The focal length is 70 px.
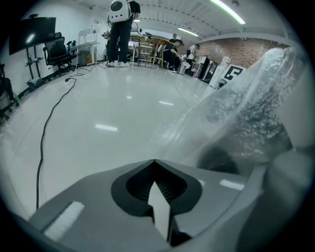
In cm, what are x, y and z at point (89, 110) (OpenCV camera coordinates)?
(-26.1, -5.7, 23.5)

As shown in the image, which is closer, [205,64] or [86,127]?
[86,127]

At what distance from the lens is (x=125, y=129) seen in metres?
0.212

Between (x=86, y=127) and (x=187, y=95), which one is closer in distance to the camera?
(x=86, y=127)

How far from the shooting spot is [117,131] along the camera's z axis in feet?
0.666

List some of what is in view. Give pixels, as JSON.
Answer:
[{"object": "standing person", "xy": [120, 29]}]

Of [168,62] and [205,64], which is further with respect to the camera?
[205,64]

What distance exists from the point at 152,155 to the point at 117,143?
0.093m

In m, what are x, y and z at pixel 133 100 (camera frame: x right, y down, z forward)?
(-0.100, -0.110, 0.330)

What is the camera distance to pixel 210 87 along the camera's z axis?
178.4 cm

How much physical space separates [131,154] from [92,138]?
0.121 metres

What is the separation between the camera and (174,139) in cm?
22.0

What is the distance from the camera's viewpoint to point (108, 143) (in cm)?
17.2

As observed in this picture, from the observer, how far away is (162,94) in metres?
0.447

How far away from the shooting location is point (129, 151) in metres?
0.170

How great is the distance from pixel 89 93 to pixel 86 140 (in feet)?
1.112

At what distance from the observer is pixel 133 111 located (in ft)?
0.904

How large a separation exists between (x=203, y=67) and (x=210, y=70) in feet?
1.363
